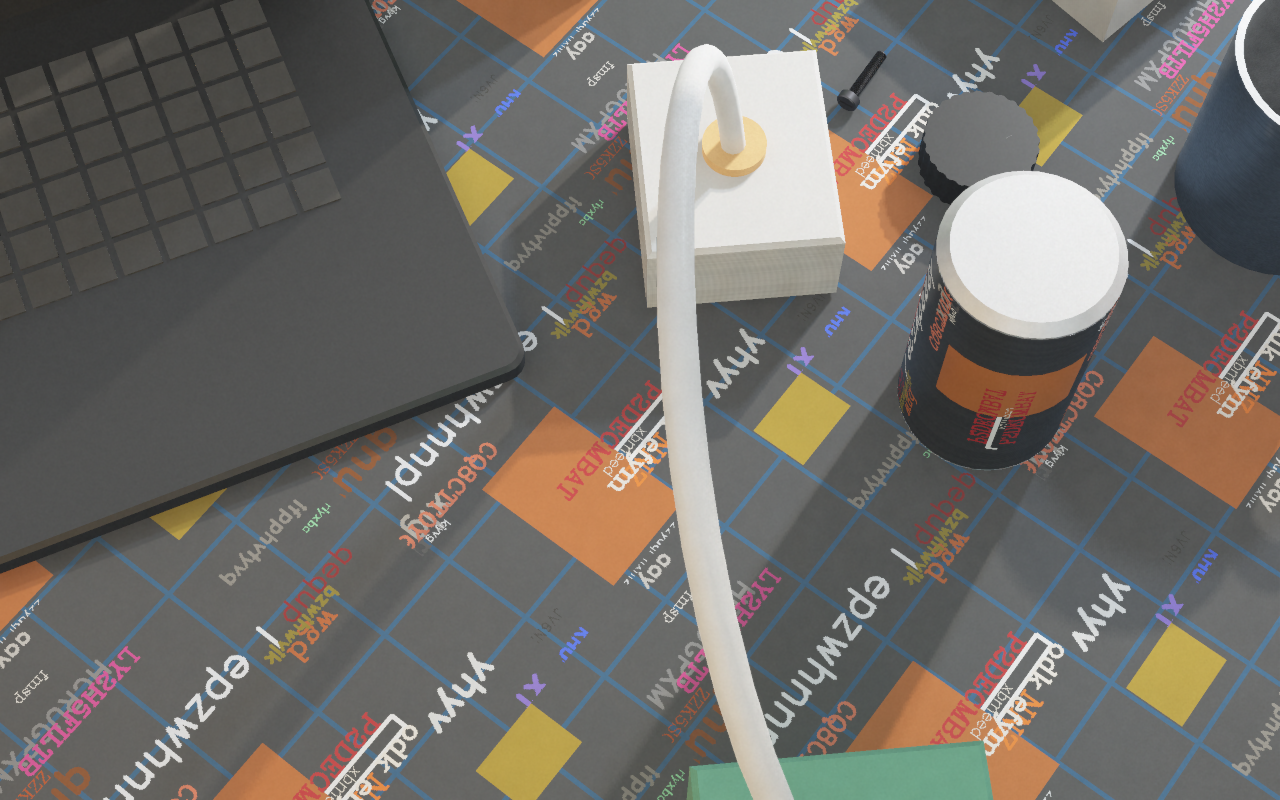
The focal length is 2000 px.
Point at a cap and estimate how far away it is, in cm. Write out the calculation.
Position in the image: (975, 142)
Edges: (918, 163), (1031, 117)
Span in the image = sqrt((1031 - 918)**2 + (163 - 117)**2) = 122 px
True span ~ 5.1 cm
Depth = focal length * true span / span in the image = 2000 * 5.1 / 122 = 83.6 cm
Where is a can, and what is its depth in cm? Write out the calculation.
Position in the image: (1009, 317)
Edges: (924, 281), (1090, 359)
Span in the image = sqrt((1090 - 924)**2 + (359 - 281)**2) = 183 px
True span ~ 6.4 cm
Depth = focal length * true span / span in the image = 2000 * 6.4 / 183 = 69.9 cm
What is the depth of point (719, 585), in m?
0.488
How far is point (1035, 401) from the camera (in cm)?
72.4
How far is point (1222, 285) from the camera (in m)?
0.818
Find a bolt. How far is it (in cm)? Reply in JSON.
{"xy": [852, 94], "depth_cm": 84.6}
